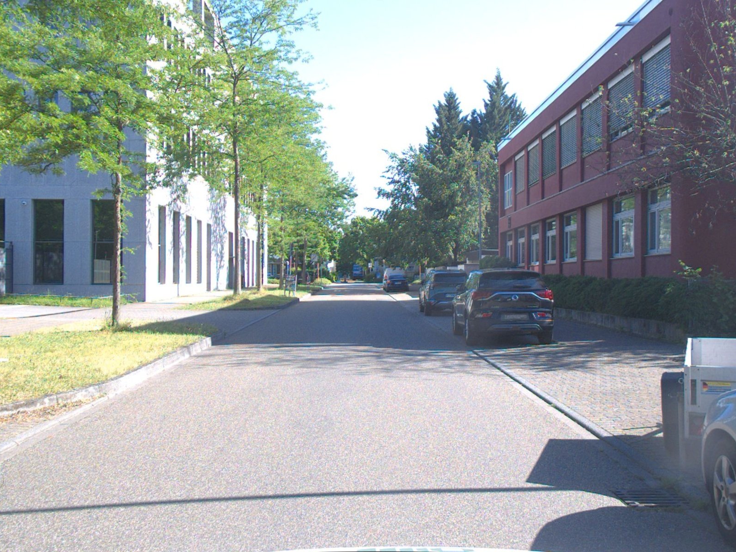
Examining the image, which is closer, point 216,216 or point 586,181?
point 586,181

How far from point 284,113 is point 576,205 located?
12449mm

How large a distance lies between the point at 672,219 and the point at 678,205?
0.39 m

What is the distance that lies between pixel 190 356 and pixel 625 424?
8.80 m

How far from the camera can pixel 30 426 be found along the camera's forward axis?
7.71 metres

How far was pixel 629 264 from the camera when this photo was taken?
76.2ft

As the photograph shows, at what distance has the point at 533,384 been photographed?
34.2ft

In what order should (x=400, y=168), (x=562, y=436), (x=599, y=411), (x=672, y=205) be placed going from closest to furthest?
(x=562, y=436)
(x=599, y=411)
(x=672, y=205)
(x=400, y=168)

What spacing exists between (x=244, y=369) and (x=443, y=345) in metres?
5.46

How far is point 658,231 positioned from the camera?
21217mm

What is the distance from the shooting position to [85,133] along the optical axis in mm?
14584

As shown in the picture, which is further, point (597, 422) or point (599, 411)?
point (599, 411)

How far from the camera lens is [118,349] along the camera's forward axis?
13.2 m

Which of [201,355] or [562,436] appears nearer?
[562,436]

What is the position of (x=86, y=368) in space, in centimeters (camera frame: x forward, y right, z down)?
(1070, -403, 126)

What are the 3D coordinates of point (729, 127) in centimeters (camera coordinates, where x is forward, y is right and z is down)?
(1691, 829, -324)

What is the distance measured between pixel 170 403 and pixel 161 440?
2.19 m

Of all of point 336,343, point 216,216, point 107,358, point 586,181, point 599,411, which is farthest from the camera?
point 216,216

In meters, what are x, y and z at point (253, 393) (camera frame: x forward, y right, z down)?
(9.43, -1.45, 1.41)

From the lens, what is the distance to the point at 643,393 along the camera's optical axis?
941 centimetres

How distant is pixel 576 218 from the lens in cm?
2831

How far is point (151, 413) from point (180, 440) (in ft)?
4.90

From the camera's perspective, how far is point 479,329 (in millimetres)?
15580
